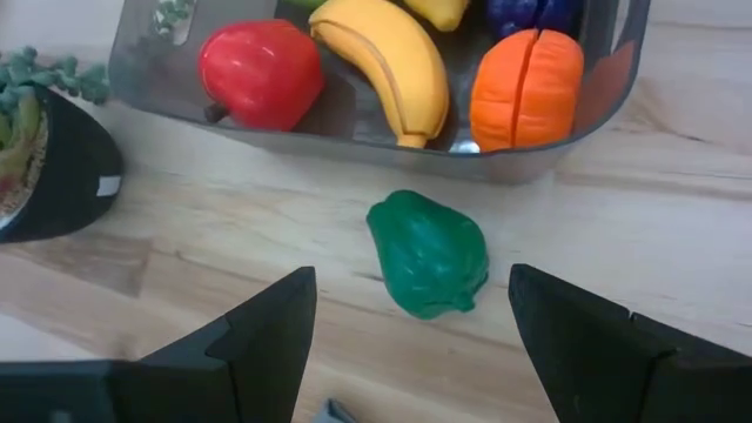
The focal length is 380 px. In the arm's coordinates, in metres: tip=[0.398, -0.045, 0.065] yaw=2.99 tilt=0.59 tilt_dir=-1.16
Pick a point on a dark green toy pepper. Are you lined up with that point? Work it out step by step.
Dark green toy pepper: at (429, 240)
Going straight down, the gripper lands at: (437, 275)
Offset right in the image: about -0.003 m
Offset up in the image: about 0.014 m
Image right, in the arm's axes = (cos(yaw), sin(yaw)) = (cos(2.99), sin(2.99)) = (-0.989, 0.151)
Image up, in the arm's axes = (-sin(yaw), cos(yaw)) = (-0.151, -0.989)
Move = offset right * image right + offset up * image up = -0.003 * (-0.989, 0.151) + 0.014 * (-0.151, -0.989) = (0.001, -0.014) m
New position = tip + move = (0.398, -0.045) + (0.001, -0.014) = (0.399, -0.059) m
Distance to move = sqrt(0.001^2 + (-0.014)^2) = 0.014 m
Lined up (within 0.02 m)? 0.014 < 0.02, so yes
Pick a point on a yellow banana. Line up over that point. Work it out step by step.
Yellow banana: at (369, 31)
Going straight down, the gripper lands at: (437, 275)
Offset right in the image: about -0.031 m
Offset up in the image: about 0.110 m
Image right, in the arm's axes = (cos(yaw), sin(yaw)) = (cos(2.99), sin(2.99)) = (-0.989, 0.151)
Image up, in the arm's axes = (-sin(yaw), cos(yaw)) = (-0.151, -0.989)
Move = offset right * image right + offset up * image up = -0.031 * (-0.989, 0.151) + 0.110 * (-0.151, -0.989) = (0.014, -0.113) m
New position = tip + move = (0.398, -0.045) + (0.014, -0.113) = (0.412, -0.158) m
Distance to move = sqrt(0.014^2 + (-0.113)^2) = 0.114 m
Already lined up (within 0.02 m)? 0.114 >= 0.02, so no
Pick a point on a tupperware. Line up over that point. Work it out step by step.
Tupperware: at (139, 78)
Going straight down, the gripper lands at: (437, 275)
Offset right in the image: about -0.126 m
Offset up in the image: about 0.086 m
Image right, in the arm's axes = (cos(yaw), sin(yaw)) = (cos(2.99), sin(2.99)) = (-0.989, 0.151)
Image up, in the arm's axes = (-sin(yaw), cos(yaw)) = (-0.151, -0.989)
Move = offset right * image right + offset up * image up = -0.126 * (-0.989, 0.151) + 0.086 * (-0.151, -0.989) = (0.112, -0.104) m
New position = tip + move = (0.398, -0.045) + (0.112, -0.104) = (0.510, -0.149) m
Distance to move = sqrt(0.112^2 + (-0.104)^2) = 0.153 m
Already lined up (within 0.02 m)? 0.153 >= 0.02, so no
